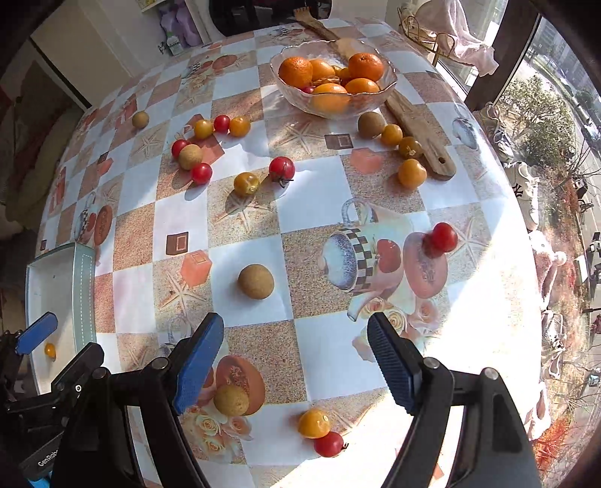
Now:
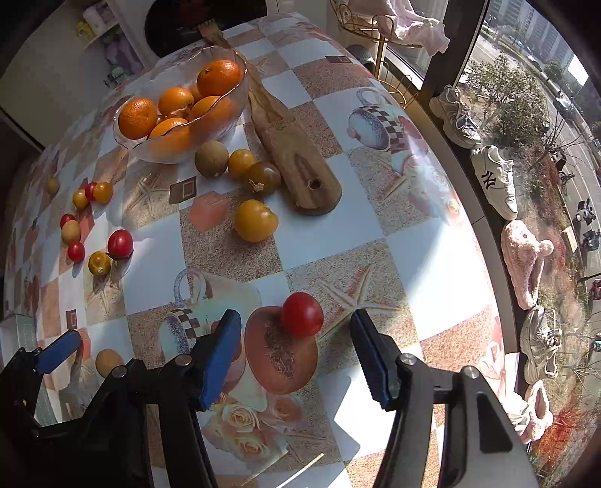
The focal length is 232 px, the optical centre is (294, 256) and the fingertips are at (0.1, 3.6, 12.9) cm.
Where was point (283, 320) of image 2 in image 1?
[431, 241]
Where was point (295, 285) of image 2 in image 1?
[434, 221]
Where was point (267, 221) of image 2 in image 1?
[421, 175]
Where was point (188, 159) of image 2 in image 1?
[342, 119]
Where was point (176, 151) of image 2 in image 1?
[335, 110]
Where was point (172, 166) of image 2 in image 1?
[324, 120]
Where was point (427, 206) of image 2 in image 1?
[500, 189]
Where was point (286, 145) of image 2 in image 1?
[419, 130]
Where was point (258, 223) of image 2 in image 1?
[417, 176]
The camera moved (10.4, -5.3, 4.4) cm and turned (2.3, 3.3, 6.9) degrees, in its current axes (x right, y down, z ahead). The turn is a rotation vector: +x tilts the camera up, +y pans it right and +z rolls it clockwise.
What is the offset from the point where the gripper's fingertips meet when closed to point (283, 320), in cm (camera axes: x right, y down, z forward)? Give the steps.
In image 1: (431, 241)
Lens distortion: too large to triangulate
Depth ≈ 11.9 cm
Right of the camera = (x - centre x) × depth / focal length = (283 - 294) × 11.9 / 232 = -0.6 cm
Down from the camera = (y - centre y) × depth / focal length = (320 - 256) × 11.9 / 232 = 3.3 cm
Offset = (right, down, depth) - fingertips = (-0.6, 3.3, 11.9) - (0.1, 3.6, 12.9) = (-0.7, -0.3, -1.0) cm
Between the fingers? yes
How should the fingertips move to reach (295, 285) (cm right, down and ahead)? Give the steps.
In image 1: (434, 221)
Lens distortion: too large to triangulate
Depth ≈ 13.3 cm
Right of the camera = (x - centre x) × depth / focal length = (295 - 294) × 13.3 / 232 = 0.1 cm
Down from the camera = (y - centre y) × depth / focal length = (285 - 256) × 13.3 / 232 = 1.7 cm
Offset = (right, down, depth) - fingertips = (0.1, 1.7, 13.3) - (0.1, 3.6, 12.9) = (0.0, -1.9, 0.4) cm
Between the fingers? maybe
